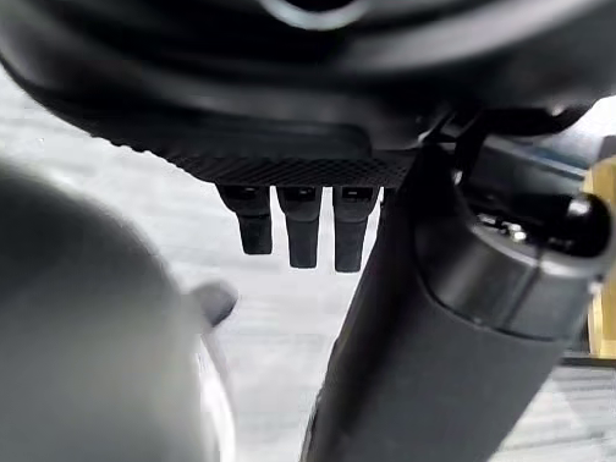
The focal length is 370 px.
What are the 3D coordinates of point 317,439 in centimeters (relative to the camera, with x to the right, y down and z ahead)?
(0.2, 4.5, 7.8)

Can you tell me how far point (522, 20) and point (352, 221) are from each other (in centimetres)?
9.8

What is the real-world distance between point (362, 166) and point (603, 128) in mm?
42

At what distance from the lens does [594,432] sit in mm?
816

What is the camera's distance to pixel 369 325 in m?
0.062

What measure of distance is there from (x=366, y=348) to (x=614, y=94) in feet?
0.170

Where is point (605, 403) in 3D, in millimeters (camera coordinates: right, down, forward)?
(740, 429, 842)

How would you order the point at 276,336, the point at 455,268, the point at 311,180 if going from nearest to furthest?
the point at 455,268, the point at 311,180, the point at 276,336

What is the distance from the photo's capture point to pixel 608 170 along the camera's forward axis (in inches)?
30.77

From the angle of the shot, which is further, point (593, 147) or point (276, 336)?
point (276, 336)

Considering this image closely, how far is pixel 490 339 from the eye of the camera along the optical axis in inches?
2.06

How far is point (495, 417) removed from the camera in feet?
0.197

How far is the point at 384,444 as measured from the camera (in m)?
0.067

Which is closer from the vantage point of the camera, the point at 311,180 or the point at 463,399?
the point at 463,399

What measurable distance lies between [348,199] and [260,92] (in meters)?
0.072

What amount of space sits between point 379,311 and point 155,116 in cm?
4.5

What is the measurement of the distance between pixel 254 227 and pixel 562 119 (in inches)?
4.86

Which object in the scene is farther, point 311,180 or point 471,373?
point 311,180

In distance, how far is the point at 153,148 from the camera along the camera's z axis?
67 millimetres

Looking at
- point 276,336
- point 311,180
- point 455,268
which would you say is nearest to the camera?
point 455,268

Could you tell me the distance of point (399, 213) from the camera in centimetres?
5.9

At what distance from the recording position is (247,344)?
0.547m

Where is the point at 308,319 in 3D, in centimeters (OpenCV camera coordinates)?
(0.2, 14.4, 59.3)
